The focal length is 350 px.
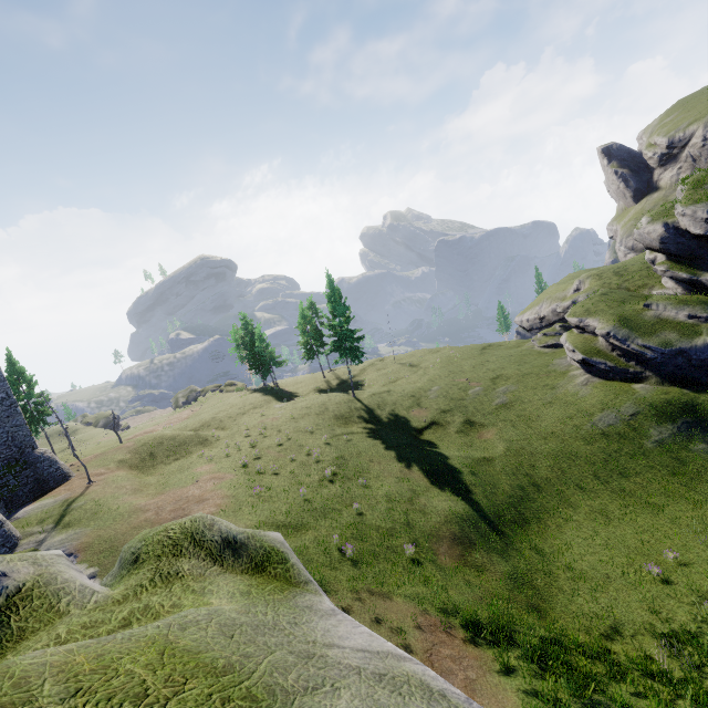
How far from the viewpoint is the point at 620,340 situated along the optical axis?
101ft

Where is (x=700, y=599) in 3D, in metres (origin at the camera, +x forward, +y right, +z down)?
(15.50, 15.19, 10.73)

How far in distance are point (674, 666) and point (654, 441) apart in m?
15.7

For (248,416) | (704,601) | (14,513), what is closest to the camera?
(704,601)

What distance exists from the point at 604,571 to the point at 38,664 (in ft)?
79.0

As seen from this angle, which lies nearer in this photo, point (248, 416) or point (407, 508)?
point (407, 508)

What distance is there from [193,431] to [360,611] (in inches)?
1175

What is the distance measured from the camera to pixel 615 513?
854 inches

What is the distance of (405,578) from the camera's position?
1664cm

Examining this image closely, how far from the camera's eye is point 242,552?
12.0ft

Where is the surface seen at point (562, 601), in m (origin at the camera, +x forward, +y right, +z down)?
(17.31, 10.20, 12.09)

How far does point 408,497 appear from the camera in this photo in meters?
23.9

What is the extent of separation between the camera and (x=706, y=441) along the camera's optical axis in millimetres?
23828

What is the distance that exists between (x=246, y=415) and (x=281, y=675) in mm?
43994

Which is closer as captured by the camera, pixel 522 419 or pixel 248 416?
pixel 522 419

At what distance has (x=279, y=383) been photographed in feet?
215

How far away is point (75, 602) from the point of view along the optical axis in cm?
259

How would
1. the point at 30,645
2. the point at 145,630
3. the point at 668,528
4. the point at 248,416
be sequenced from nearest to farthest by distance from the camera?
the point at 145,630 < the point at 30,645 < the point at 668,528 < the point at 248,416

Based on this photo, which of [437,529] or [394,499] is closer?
[437,529]

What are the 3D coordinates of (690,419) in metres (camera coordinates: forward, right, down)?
(25.12, 23.91, 4.67)

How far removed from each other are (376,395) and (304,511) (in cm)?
2261

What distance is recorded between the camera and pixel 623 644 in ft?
48.5

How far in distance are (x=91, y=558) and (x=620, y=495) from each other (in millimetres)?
31995
